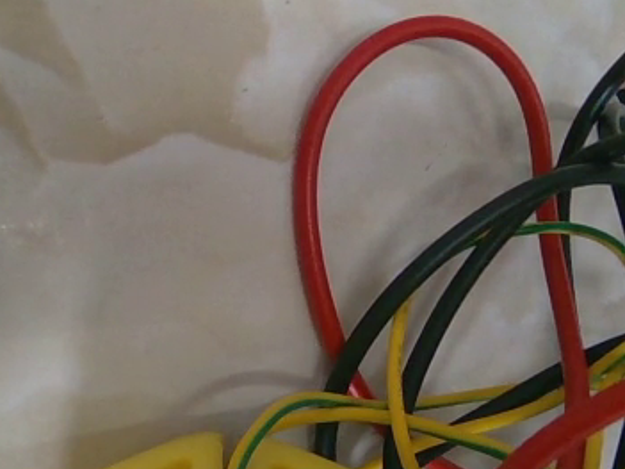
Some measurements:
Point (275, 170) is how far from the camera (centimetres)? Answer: About 9.9cm
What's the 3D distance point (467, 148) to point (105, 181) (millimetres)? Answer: About 63mm
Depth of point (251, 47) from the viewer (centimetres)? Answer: About 9.6cm
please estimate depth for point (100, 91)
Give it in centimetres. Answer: About 8.4cm
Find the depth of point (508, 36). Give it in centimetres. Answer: About 12.5cm
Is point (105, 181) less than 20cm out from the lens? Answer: Yes
